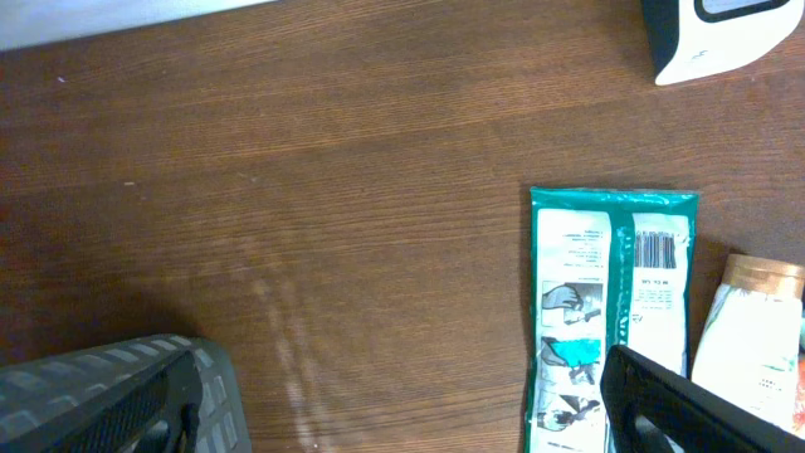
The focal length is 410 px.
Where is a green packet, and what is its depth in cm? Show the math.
Pixel: (613, 237)
Edge pixels: (532, 320), (686, 324)
Size in the image = √((686 - 532)² + (324 - 320)²) = 154 px
Real size ≈ 12.9 cm
Distance = focal length · real size / size in the image = 410 · 12.9 / 154 = 34.3 cm
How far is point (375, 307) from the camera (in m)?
0.38
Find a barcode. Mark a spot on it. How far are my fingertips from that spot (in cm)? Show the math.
Where the fingertips would meet: at (399, 372), depth ≈ 9.5 cm
Barcode: at (655, 247), depth ≈ 34.4 cm
Forward = object depth - fingertip depth = 34.4 - 9.5 = 24.9 cm
Right of the fingertips ≈ 21.5 cm
Down from the fingertips ≈ -1.7 cm
Distance = √(forward² + right² + down²) = √(24.9² + 21.5² + (-1.7)²) = 32.9 cm
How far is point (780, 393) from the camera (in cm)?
31.4
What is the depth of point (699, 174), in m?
0.36
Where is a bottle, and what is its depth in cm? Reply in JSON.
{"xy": [745, 365], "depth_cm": 31.9}
